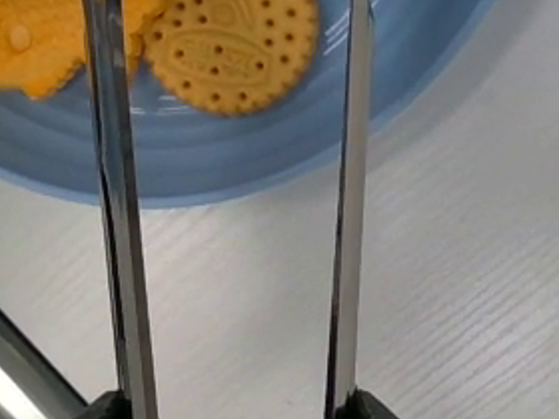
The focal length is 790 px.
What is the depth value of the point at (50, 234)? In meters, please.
0.237 m
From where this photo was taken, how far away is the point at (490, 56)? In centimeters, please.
21.9 cm
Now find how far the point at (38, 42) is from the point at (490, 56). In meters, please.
0.120 m
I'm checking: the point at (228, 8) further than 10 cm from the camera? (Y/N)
Y
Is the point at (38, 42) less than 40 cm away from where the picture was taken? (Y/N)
Y
